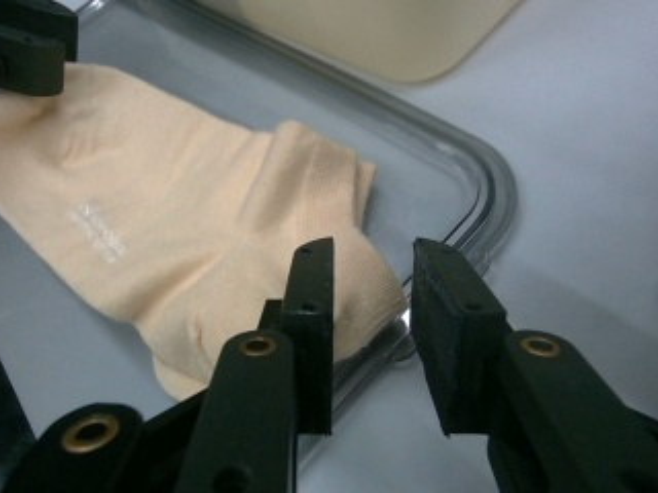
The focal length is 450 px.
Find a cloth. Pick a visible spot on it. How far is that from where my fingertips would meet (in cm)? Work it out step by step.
Where the fingertips would meet: at (371, 272), depth ~ 11.2 cm
Cloth: at (165, 202), depth ~ 16.6 cm
Ahead = object depth - fingertip depth = 16.6 - 11.2 = 5.4 cm
Right of the fingertips ~ -7.2 cm
Down from the fingertips ~ -2.3 cm
Straight-line distance = sqrt(ahead**2 + right**2 + down**2) = sqrt(5.4**2 + (-7.2)**2 + (-2.3)**2) = 9.3 cm
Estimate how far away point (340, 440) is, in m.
0.121
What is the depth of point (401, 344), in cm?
12.9
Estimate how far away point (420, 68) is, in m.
0.173
